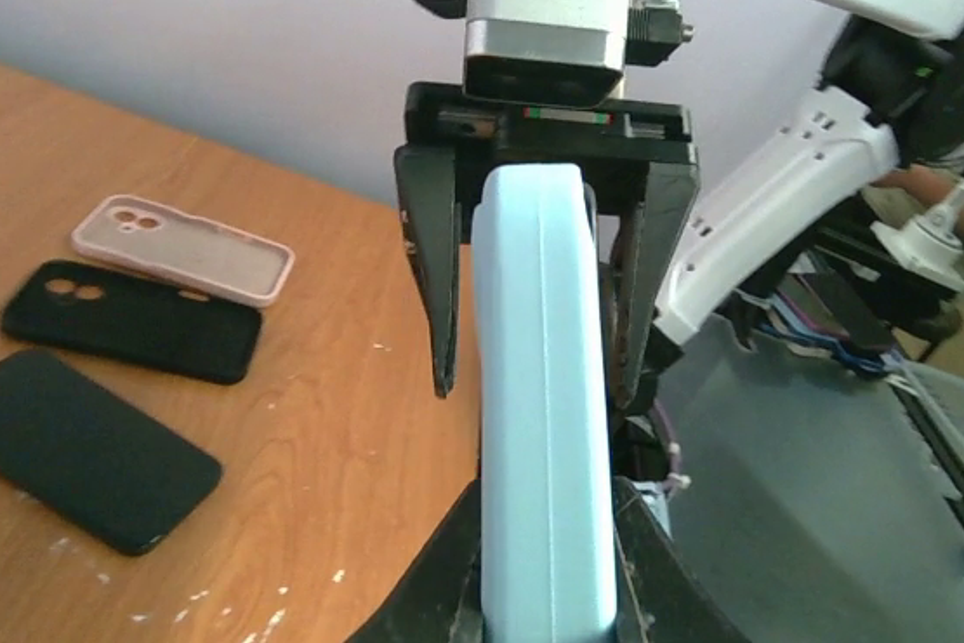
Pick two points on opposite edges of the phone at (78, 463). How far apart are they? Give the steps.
Real size ≈ 7.4 cm
Opposite edges: (50, 508), (120, 398)
Size in the image = √((120 - 50)² + (508 - 398)²) = 130 px
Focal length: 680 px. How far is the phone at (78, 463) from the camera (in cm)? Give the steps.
Depth = focal length × real size / size in the image = 680 × 7.4 / 130 = 38.7 cm
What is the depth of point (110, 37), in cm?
68.6
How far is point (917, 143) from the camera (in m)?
0.420
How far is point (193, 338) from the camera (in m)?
0.475
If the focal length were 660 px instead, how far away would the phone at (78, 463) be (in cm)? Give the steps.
Depth = focal length × real size / size in the image = 660 × 7.4 / 130 = 37.6 cm
